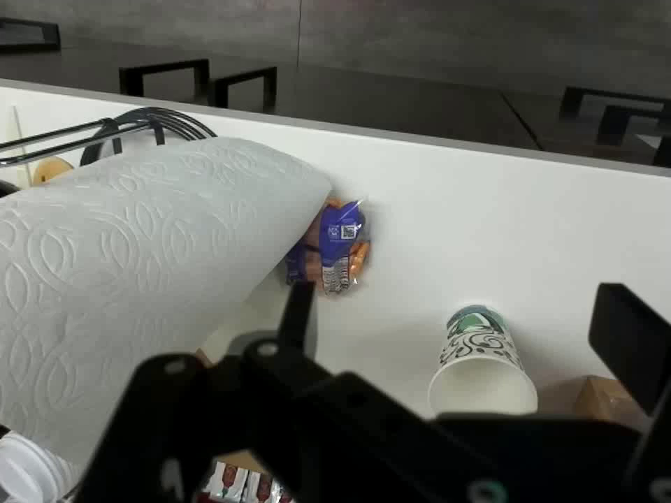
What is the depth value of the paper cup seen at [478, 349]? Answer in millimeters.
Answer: Around 423mm
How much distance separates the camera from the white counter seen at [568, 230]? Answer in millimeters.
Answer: Around 459mm
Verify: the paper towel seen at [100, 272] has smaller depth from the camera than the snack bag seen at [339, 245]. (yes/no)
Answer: Yes
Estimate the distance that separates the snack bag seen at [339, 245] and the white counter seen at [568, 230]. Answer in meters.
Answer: Around 0.211m
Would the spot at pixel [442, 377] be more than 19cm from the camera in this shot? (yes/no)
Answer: Yes
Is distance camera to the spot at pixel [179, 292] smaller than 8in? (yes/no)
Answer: No
